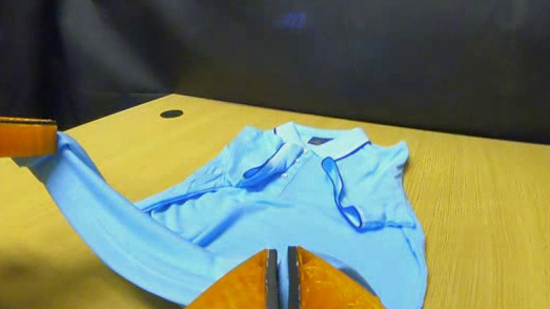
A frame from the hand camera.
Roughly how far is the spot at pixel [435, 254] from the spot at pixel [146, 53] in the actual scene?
Close to 845 mm.
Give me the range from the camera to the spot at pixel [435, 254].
Depth: 302 mm.
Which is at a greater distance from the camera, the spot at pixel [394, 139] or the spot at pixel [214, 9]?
The spot at pixel [214, 9] is deeper.
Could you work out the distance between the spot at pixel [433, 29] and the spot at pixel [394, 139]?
roughly 242 mm
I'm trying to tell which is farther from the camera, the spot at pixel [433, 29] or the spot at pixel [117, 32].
The more distant is the spot at pixel [117, 32].
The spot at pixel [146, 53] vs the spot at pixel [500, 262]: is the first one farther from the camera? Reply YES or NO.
YES.
